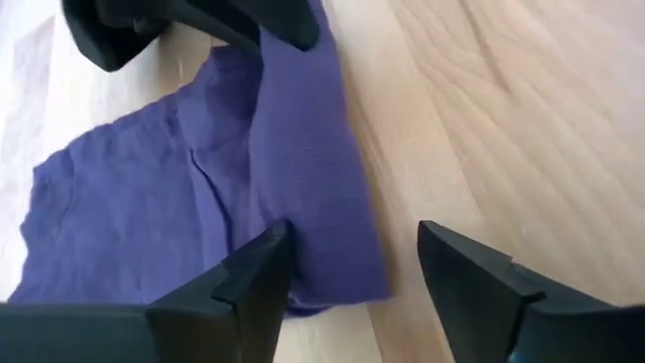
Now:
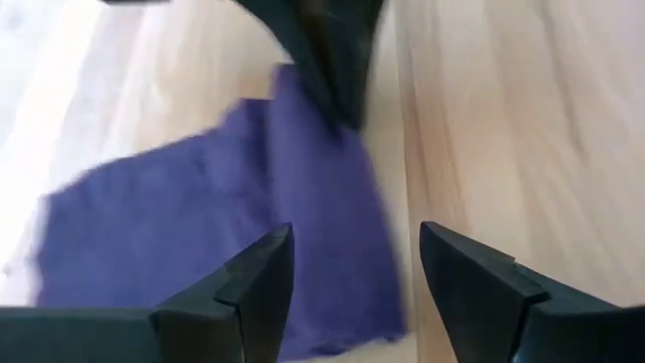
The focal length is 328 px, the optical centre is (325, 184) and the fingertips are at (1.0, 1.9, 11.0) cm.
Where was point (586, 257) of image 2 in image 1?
[536, 204]
